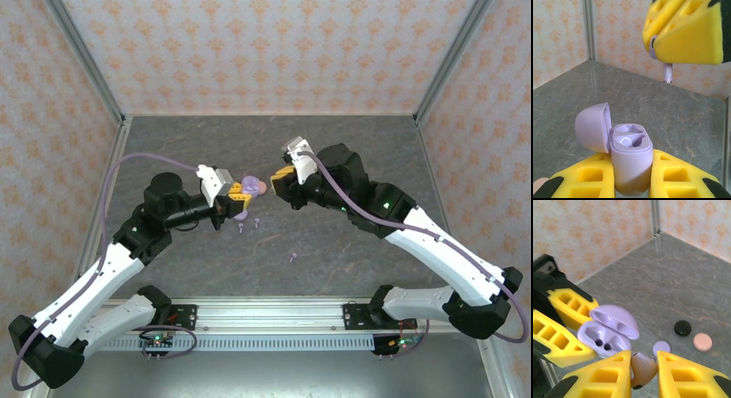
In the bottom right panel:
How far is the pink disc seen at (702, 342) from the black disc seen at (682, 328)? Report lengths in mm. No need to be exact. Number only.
65
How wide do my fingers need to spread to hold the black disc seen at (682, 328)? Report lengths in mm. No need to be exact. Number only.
49
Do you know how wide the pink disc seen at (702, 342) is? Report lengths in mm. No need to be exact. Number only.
49
